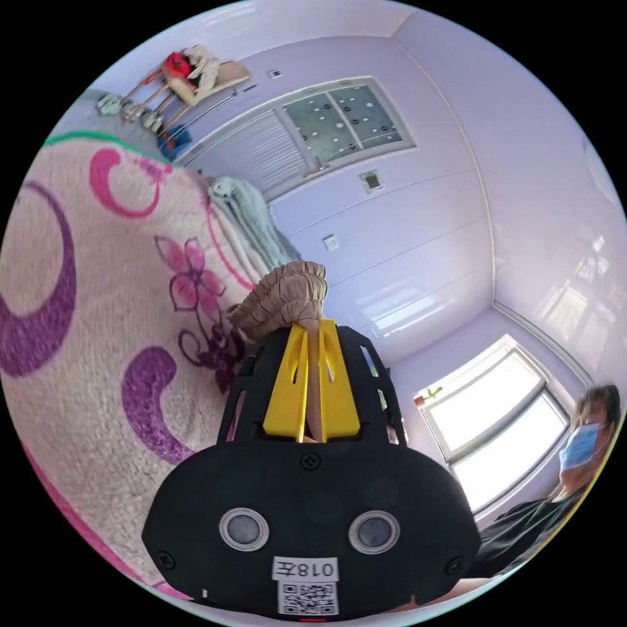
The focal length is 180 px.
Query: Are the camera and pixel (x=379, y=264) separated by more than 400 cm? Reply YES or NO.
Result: NO
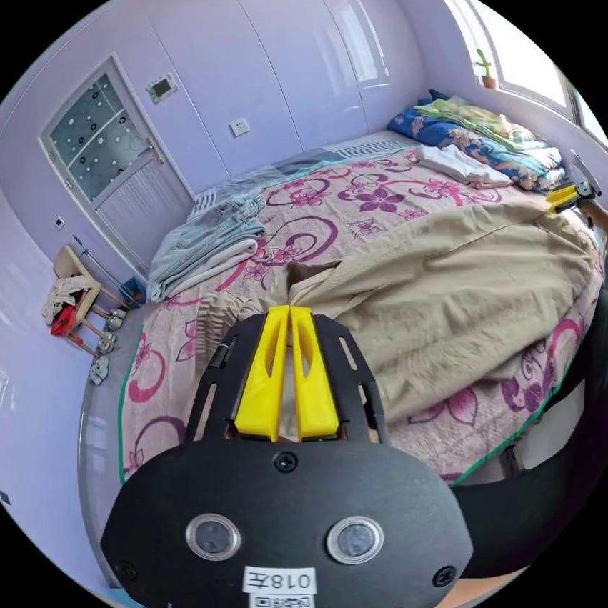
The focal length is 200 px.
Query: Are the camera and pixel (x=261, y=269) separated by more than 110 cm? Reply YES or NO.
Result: NO
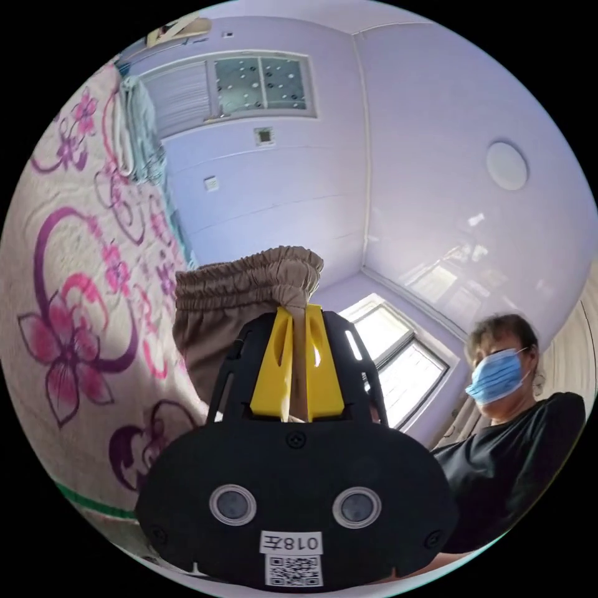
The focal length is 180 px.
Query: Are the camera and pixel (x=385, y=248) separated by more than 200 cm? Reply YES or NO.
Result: YES
